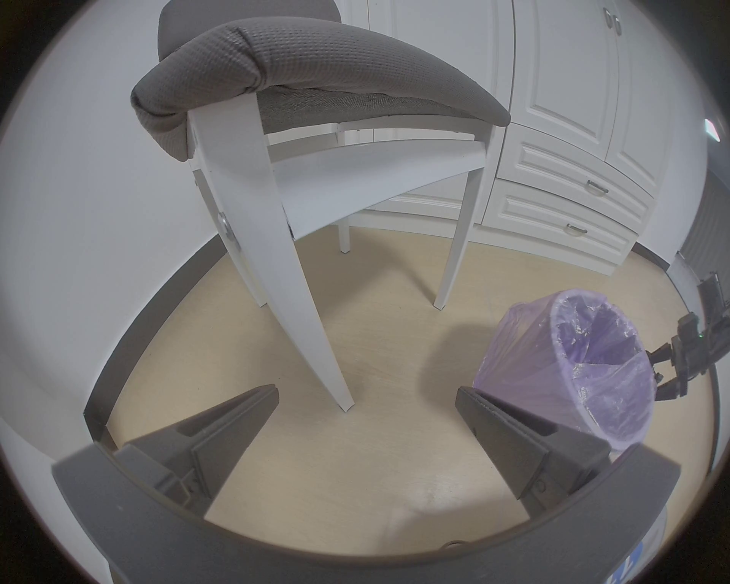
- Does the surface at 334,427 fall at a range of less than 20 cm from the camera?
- no
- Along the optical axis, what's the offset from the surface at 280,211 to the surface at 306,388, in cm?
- 29.2 cm
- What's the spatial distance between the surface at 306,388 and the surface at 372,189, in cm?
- 39.0 cm
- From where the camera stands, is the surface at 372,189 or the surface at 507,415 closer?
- the surface at 507,415
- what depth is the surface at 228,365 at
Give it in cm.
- 40.6 cm
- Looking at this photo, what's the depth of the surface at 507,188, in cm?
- 51.4 cm
